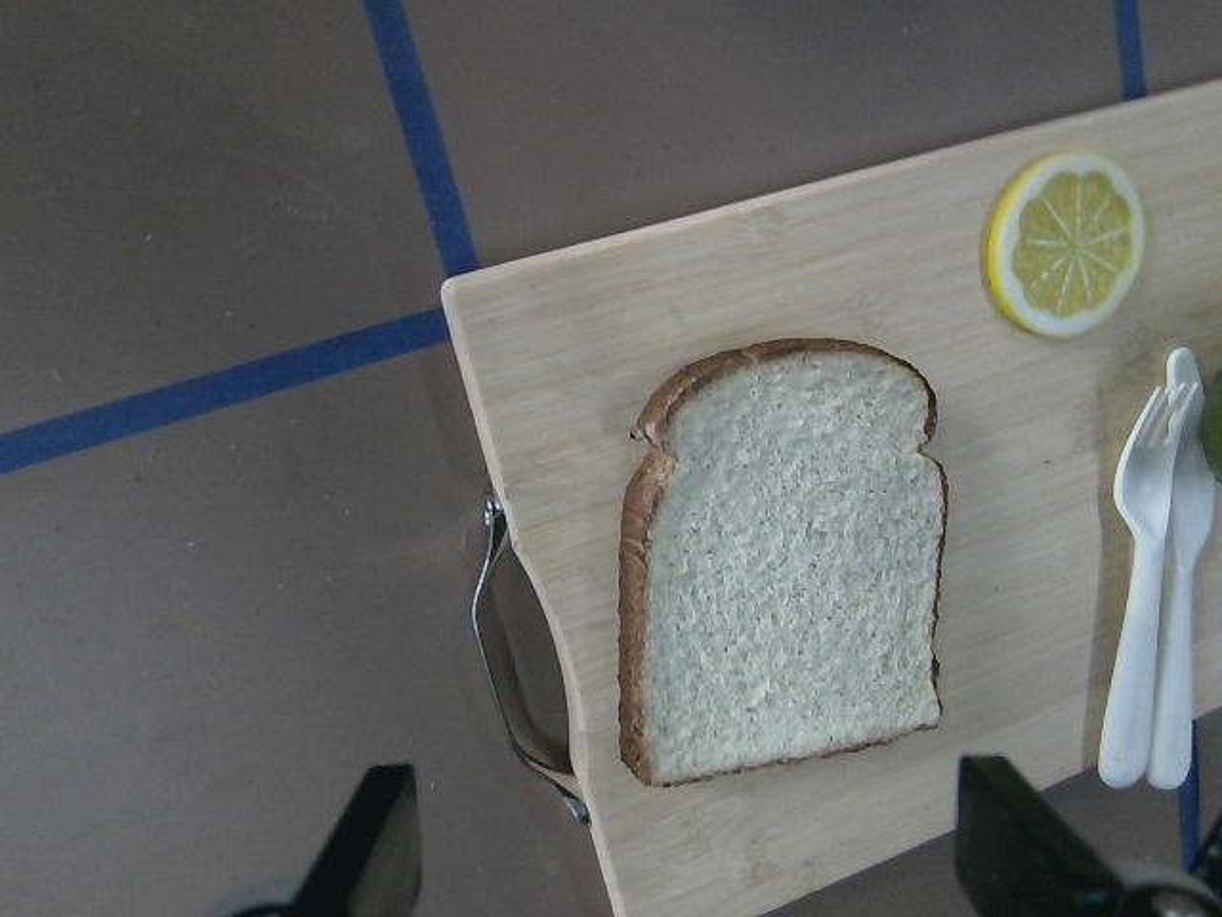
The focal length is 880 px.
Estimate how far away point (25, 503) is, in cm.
22.9
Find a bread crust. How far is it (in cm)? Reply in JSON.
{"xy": [646, 488], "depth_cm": 25.7}
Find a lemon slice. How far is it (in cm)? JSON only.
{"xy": [1066, 230], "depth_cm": 28.6}
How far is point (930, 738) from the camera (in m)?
0.319
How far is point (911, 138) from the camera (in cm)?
27.7
